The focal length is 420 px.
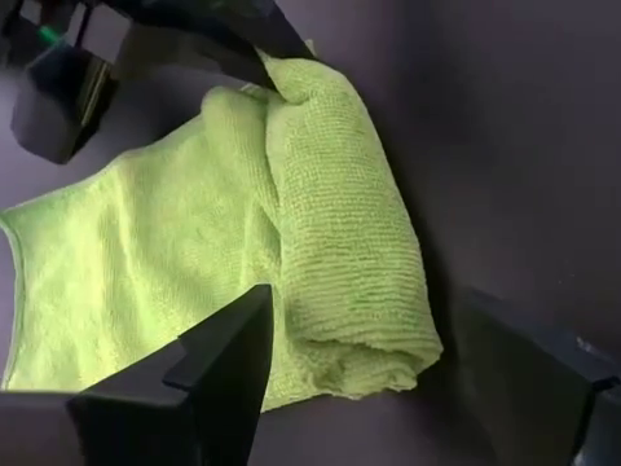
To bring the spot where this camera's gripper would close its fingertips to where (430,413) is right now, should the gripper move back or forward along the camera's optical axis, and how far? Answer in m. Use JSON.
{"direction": "forward", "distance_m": 0.028}

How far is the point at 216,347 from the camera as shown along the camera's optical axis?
70 millimetres

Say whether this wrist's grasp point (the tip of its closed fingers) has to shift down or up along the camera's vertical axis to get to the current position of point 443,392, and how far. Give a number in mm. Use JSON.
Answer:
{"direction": "down", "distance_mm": 33}

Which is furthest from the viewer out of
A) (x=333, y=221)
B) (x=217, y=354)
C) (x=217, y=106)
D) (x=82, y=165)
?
(x=82, y=165)

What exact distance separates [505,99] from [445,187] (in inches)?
1.61

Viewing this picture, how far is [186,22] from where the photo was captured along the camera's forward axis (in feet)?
0.530

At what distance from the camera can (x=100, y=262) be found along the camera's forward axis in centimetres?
20.8

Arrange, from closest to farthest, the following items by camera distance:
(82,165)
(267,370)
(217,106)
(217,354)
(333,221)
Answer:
(217,354), (267,370), (333,221), (217,106), (82,165)

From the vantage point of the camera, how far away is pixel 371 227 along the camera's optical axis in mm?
133

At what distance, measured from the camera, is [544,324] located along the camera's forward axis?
80 mm

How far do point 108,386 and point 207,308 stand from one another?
11.5 centimetres

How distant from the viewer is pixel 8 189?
1.040 ft

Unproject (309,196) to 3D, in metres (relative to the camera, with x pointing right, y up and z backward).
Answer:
(0.000, 0.012, -0.138)

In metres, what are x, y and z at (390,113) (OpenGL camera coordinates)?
(0.035, 0.052, -0.181)

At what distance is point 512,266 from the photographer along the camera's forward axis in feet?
0.452

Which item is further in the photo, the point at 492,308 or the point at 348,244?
the point at 348,244

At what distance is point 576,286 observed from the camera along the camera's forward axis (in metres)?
0.127

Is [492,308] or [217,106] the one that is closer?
[492,308]

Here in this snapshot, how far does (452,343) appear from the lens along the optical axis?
0.459 ft

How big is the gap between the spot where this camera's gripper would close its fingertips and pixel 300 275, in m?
0.028

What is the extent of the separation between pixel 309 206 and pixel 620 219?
0.322ft

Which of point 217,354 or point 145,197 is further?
point 145,197

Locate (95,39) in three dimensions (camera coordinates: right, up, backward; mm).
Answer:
(-80, 72, -159)

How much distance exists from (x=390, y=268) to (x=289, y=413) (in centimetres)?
7.5

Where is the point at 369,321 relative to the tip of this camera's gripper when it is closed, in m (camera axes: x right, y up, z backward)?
(0.002, -0.006, -0.012)

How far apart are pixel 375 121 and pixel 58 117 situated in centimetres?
13.6

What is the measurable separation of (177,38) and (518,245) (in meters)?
0.146
